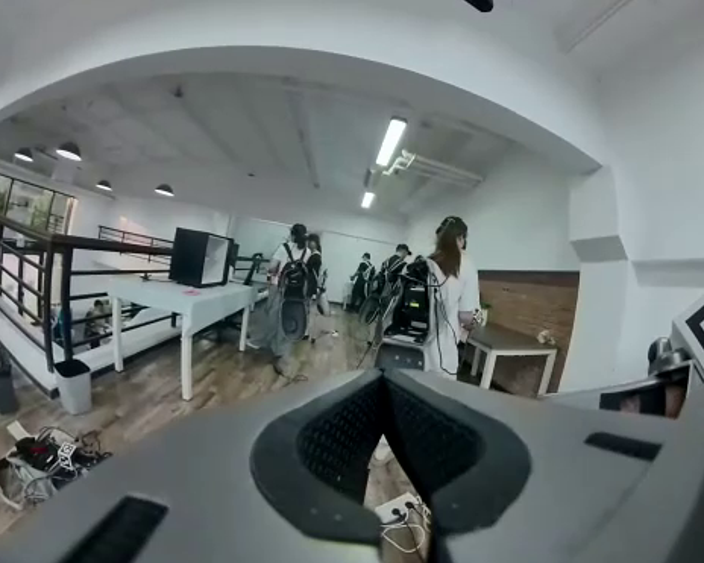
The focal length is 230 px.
Q1. What's the depth to the spot at (531, 75), in metres? Answer in a sentence.
A1. I'd estimate 0.83 m.

Q2. What's the difference between how far the spot at (411, 134) is and how far the spot at (587, 193) is from the camera, in metres? Tell me briefly.
A2. Estimated 1.70 m.

Q3. Depth to the spot at (395, 226), please. I need it in metres. Answer in a sentence.
A3. It's about 5.31 m away.

Q4. Which is nearest the camera out of the spot at (410, 225) and the spot at (416, 110)? Answer in a sentence.
A4. Pretty sure it's the spot at (416, 110).

Q5. The spot at (358, 249) is how far from the camera, in metres? Tell me briefly.
A5. Maybe 5.25 m.

